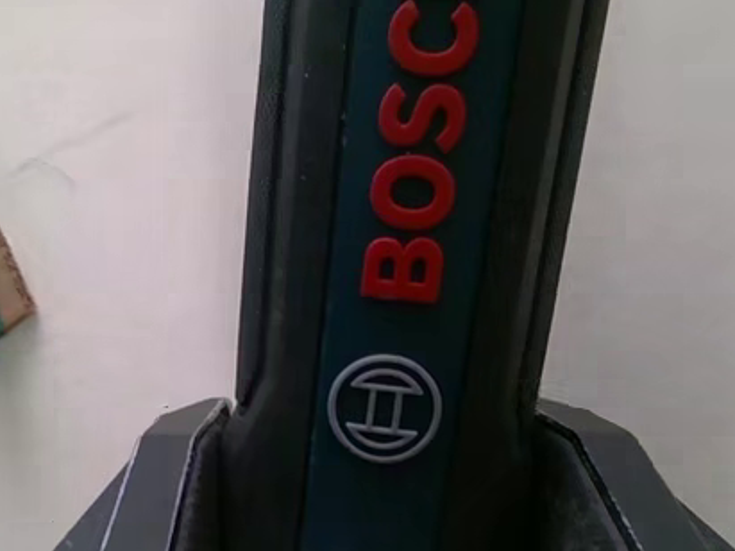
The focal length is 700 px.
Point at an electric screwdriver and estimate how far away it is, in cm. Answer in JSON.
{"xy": [428, 76], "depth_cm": 6.5}
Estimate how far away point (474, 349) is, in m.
0.071
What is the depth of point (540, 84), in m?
0.066
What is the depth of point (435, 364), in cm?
7.1
